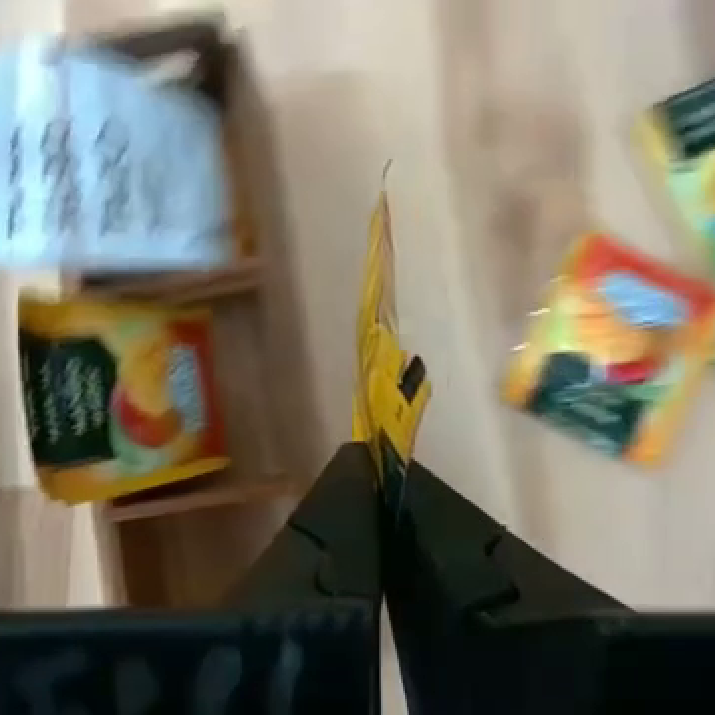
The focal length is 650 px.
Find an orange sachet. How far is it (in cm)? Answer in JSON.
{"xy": [114, 400], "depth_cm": 21.8}
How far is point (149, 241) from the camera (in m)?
0.217
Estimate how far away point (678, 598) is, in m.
0.247
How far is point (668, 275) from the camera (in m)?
0.253
